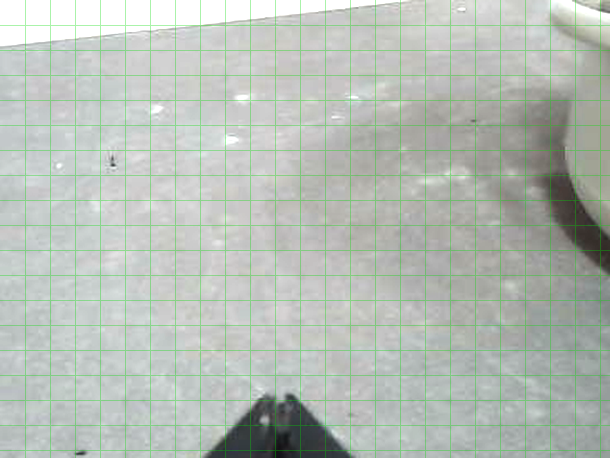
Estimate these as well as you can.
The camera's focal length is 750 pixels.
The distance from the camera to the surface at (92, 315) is 34.0 cm.
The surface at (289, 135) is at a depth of 49.8 cm.
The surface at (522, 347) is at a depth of 30.8 cm.
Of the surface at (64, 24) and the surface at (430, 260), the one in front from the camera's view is the surface at (430, 260).
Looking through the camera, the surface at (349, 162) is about 46.0 cm away.
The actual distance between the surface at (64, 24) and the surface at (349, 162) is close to 38.9 cm.
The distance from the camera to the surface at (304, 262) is 36.8 cm.
